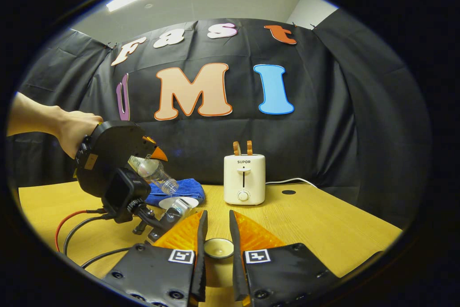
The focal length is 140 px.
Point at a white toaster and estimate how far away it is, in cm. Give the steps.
Pixel: (244, 167)
Edge pixels: (223, 179), (264, 179)
Apparent size = 264 - 223 = 41 px
Actual size ≈ 12.6 cm
Distance from the camera = focal length × actual size / apparent size = 140 × 12.6 / 41 = 43.0 cm
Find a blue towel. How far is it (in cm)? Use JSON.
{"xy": [190, 190], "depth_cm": 45.7}
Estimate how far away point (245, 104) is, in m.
0.616
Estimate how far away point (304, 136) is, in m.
0.576
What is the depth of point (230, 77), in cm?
61.5
